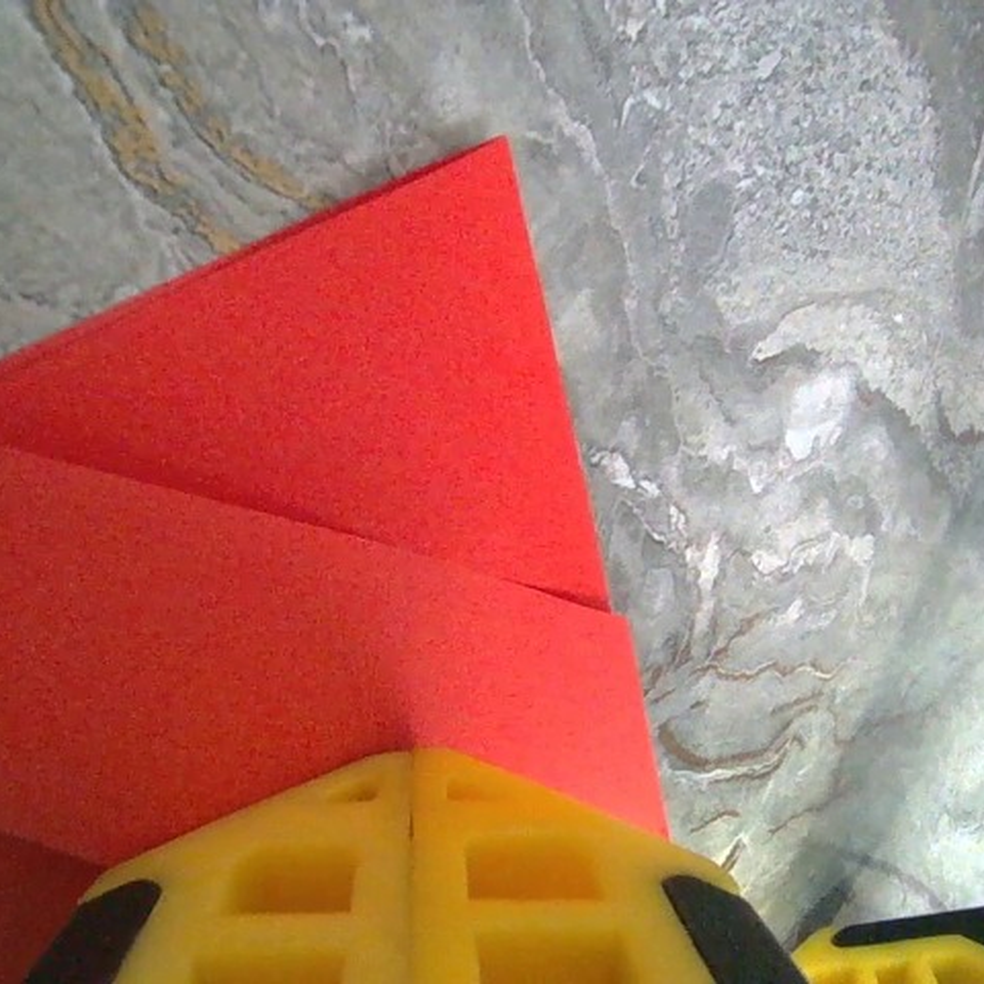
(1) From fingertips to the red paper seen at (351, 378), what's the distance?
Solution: 2.0 in
